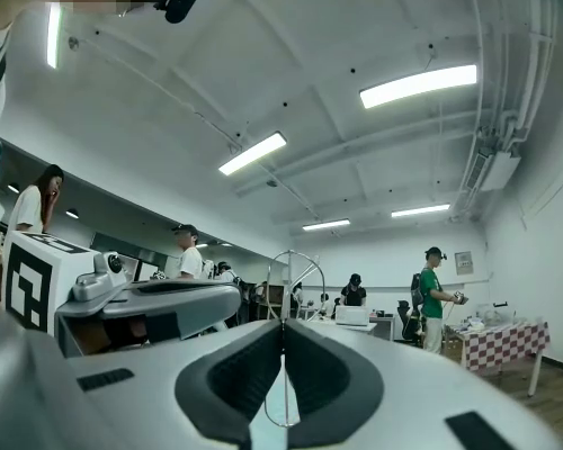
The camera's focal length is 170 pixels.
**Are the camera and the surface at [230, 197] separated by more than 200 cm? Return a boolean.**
True

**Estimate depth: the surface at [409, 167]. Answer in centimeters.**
273.6 cm

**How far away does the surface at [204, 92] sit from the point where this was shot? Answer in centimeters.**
217.2 cm

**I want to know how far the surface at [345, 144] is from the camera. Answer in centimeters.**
255.0 cm

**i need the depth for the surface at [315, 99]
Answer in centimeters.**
218.8 cm

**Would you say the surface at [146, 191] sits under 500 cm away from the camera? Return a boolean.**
True

